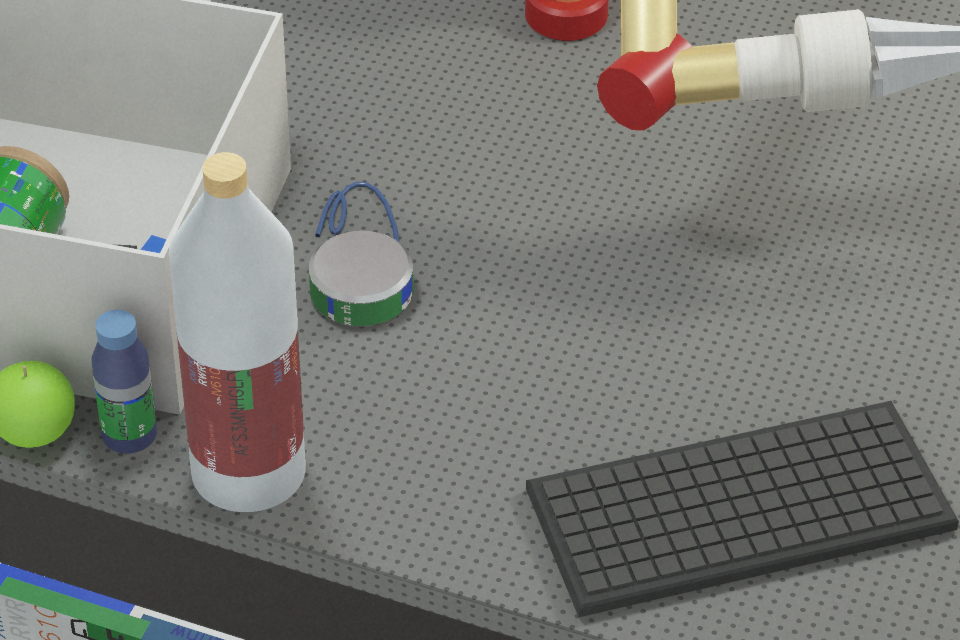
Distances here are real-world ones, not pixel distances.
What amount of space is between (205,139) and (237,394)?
0.42 m

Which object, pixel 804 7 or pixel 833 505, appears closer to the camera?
pixel 833 505

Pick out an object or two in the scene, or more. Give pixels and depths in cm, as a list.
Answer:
- keyboard (738, 507): 195.3 cm
- can (361, 278): 209.8 cm

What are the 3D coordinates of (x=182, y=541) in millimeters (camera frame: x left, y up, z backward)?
(363, -270, -3162)

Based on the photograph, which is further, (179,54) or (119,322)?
(179,54)

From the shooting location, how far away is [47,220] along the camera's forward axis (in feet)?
6.90

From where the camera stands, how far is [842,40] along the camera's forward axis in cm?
204.4

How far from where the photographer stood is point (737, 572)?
191.5 cm

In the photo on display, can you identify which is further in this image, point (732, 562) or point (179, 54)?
point (179, 54)

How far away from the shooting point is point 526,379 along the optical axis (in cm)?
206.8

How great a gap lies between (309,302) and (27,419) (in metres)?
0.27

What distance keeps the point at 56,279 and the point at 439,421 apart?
31.8 cm

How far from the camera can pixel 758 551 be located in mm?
1922

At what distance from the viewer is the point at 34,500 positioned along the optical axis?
320.6 cm

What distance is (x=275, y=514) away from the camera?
1.97m

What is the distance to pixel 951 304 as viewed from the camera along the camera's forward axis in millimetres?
2134

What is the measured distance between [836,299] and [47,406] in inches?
25.57

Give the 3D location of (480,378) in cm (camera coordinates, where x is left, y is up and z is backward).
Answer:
(0.0, -4.7, -206.9)
